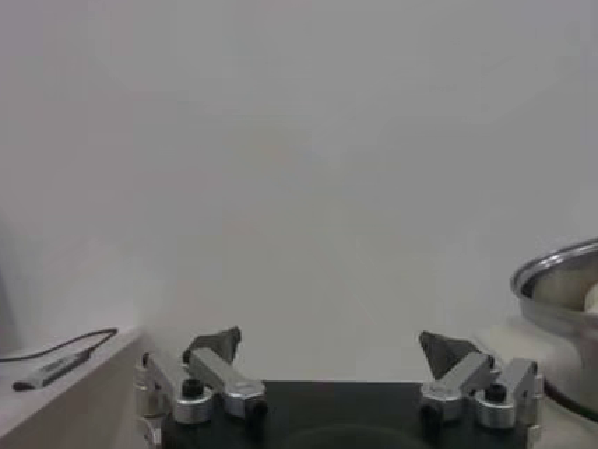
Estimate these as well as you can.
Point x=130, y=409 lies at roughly 28.6 inches from the camera.
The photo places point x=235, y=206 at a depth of 26.9 inches.
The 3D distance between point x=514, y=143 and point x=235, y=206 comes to 16.1 inches.
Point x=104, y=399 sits 28.7 inches from the camera.
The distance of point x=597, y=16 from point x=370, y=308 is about 20.1 inches.
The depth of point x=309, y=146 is 26.2 inches.
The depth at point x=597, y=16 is 24.1 inches.
